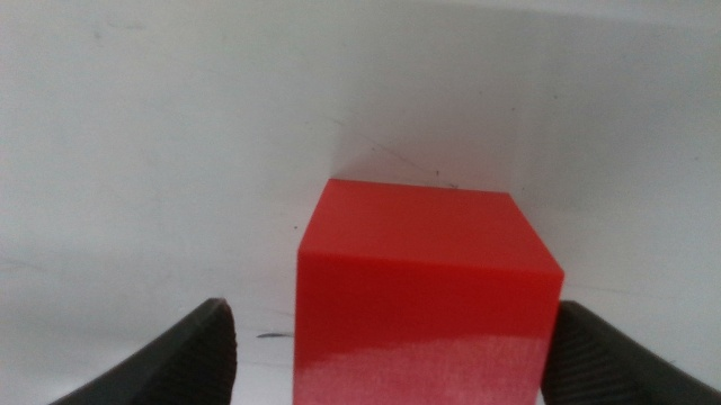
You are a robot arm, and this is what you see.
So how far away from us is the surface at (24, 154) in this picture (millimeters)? 156 millimeters.
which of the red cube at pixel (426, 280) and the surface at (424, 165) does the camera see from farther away The surface at (424, 165).
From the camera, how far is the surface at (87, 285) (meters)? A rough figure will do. 0.17 meters.
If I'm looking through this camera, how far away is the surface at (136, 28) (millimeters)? 142 millimeters.
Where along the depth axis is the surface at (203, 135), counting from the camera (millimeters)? 150 millimeters.
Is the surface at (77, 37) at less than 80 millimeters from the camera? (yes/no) No.
